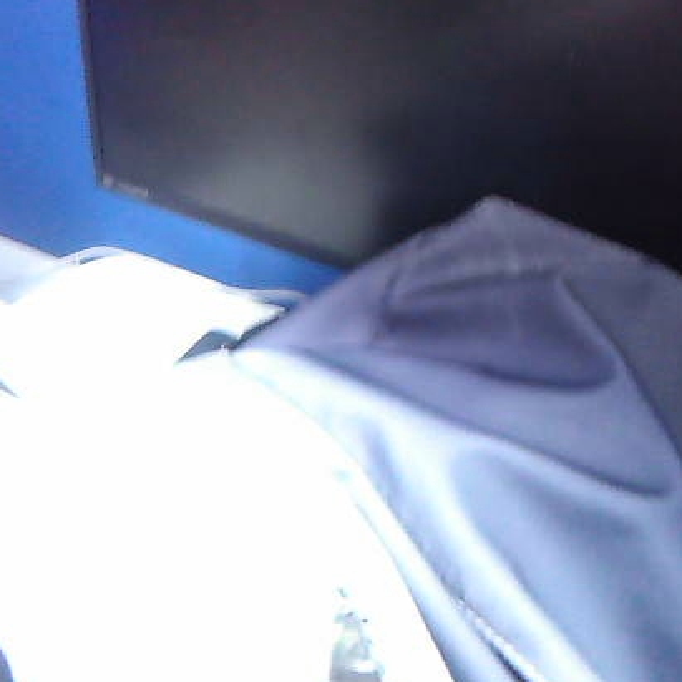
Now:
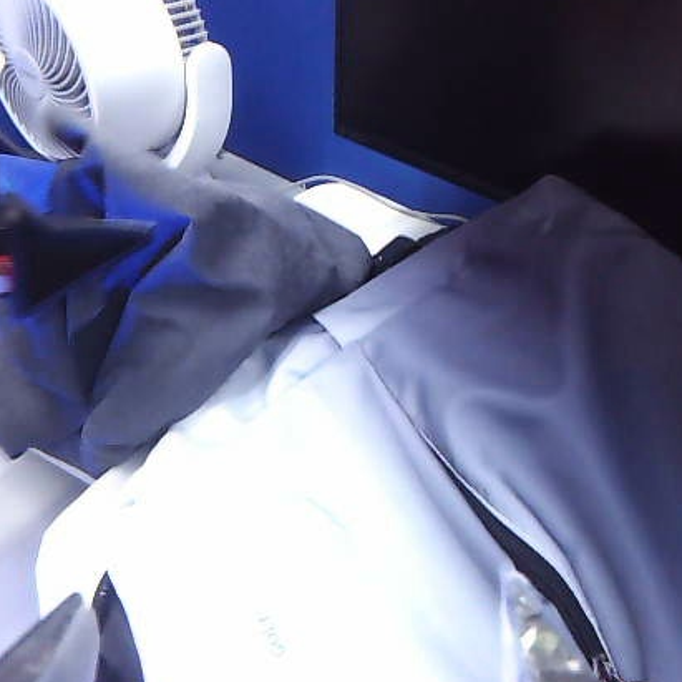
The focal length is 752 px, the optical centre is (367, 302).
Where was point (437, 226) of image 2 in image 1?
[267, 309]
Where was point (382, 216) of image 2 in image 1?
[184, 297]
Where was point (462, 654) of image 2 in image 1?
out of view
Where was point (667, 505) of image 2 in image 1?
out of view
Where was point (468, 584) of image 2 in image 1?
out of view
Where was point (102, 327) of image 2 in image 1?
out of view
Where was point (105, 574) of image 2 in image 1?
out of view
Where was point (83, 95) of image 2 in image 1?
out of view
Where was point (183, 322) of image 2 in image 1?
out of view
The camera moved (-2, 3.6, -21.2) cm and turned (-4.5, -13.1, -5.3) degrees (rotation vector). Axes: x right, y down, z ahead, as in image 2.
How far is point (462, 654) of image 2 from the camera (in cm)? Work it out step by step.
Same point in image 1: out of view, so can't triangulate
Depth ≈ 38.6 cm
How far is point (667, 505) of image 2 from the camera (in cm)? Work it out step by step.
Same point in image 1: out of view, so can't triangulate
Depth ≈ 38.9 cm
